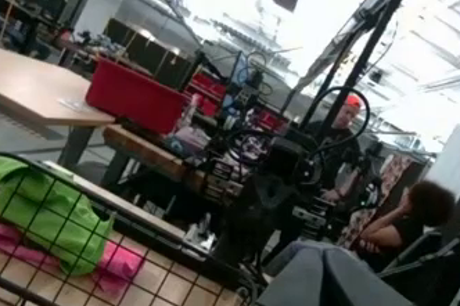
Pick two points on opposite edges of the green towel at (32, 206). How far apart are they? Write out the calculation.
Physical span ≈ 7.8 cm
Edge pixels: (19, 227), (54, 174)
Apparent span = √((54 - 19)² + (227 - 174)²) = 64 px
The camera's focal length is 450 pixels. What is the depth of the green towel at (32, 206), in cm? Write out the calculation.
Depth = focal length × physical span / apparent span = 450 × 7.8 / 64 = 54.8 cm
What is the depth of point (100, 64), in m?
2.020
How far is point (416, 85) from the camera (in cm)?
444.7
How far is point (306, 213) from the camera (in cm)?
62.9
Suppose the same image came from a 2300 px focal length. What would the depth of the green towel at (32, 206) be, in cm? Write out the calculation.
Depth = focal length × physical span / apparent span = 2300 × 7.8 / 64 = 280.3 cm
